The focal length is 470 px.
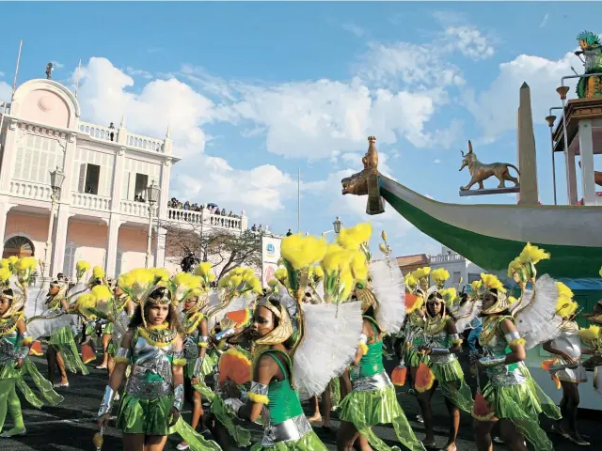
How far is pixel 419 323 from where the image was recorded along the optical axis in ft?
21.9

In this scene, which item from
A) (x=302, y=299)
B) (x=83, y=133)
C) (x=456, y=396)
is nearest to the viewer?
(x=302, y=299)

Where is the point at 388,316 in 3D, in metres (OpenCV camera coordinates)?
(0.90, 0.93, 4.83)

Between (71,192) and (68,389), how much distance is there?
19.0m

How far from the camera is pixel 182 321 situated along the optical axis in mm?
5412

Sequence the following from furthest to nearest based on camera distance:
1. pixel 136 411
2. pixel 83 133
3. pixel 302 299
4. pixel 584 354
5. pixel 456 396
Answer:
1. pixel 83 133
2. pixel 584 354
3. pixel 456 396
4. pixel 136 411
5. pixel 302 299

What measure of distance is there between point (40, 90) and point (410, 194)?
23592 millimetres

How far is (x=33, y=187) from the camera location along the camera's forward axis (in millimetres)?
24193

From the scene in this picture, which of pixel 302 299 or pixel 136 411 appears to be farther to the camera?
pixel 136 411

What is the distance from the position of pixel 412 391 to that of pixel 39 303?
7.96 meters

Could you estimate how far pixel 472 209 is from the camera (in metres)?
8.85

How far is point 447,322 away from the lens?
6.13 metres

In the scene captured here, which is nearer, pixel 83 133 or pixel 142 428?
pixel 142 428

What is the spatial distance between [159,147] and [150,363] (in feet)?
89.3

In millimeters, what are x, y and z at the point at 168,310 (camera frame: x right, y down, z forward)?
(-1141, 735, 4015)

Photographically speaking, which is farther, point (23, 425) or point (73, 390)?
point (73, 390)

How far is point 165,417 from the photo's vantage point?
144 inches

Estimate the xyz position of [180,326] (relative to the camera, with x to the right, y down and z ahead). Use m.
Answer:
(-1.07, 0.90, 4.13)

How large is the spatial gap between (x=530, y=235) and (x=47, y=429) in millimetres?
8133

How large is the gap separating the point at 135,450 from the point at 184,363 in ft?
2.41

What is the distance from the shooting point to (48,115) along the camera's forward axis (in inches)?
999

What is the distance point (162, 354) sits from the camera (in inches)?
152

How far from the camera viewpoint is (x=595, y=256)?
815 cm
